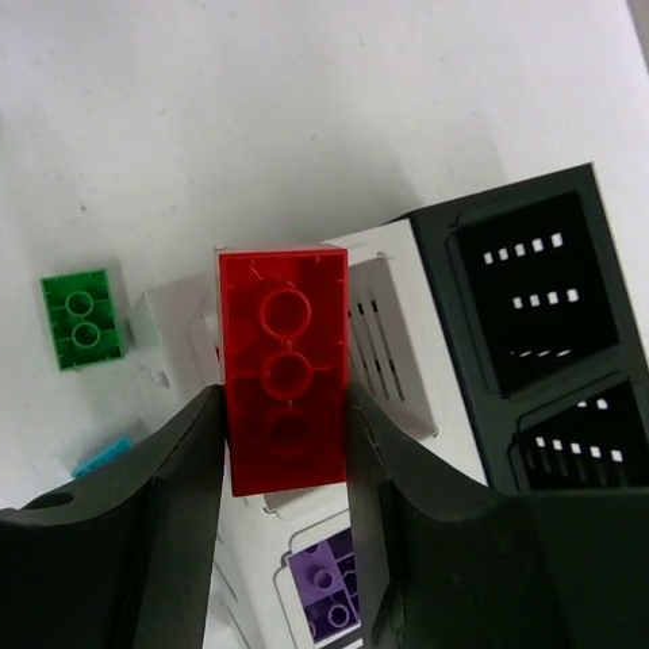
the green square brick at pixel (79, 303) lateral offset = 11.0 centimeters to the left
distance from camera to the green square brick at pixel (79, 303) = 27.3 centimeters
